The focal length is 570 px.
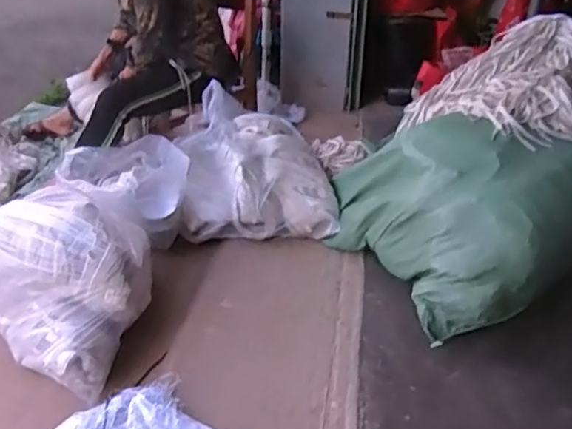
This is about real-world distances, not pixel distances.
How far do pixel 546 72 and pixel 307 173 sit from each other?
0.643 m

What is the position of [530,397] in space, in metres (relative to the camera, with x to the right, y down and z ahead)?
(0.475, 0.356, 1.134)

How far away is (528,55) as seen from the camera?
156.6 cm

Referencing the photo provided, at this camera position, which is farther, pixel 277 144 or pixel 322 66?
pixel 322 66

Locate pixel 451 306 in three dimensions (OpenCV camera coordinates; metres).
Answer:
(0.340, 0.191, 1.203)

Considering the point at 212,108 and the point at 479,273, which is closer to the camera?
the point at 479,273

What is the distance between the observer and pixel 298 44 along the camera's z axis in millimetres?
2484

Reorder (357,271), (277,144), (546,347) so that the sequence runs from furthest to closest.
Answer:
(277,144)
(357,271)
(546,347)

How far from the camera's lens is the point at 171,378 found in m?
1.170

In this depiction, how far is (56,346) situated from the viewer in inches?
45.26

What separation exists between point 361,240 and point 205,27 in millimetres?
949

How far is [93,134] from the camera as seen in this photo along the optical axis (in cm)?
170.8

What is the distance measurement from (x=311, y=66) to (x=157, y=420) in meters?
1.824

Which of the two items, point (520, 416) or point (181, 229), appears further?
point (181, 229)

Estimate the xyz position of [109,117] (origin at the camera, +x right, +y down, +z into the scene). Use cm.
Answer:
(-54.4, -29.9, 175.1)

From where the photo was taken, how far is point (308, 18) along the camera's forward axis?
2.419 meters

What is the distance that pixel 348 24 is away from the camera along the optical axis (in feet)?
7.806

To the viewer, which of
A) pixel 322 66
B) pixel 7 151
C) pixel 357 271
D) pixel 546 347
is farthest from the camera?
pixel 322 66

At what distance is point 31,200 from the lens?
1339mm

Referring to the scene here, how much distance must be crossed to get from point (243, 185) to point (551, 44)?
907mm

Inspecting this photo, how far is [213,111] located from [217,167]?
0.220 meters

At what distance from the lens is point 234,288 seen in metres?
1.452

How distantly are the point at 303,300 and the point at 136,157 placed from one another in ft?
2.298
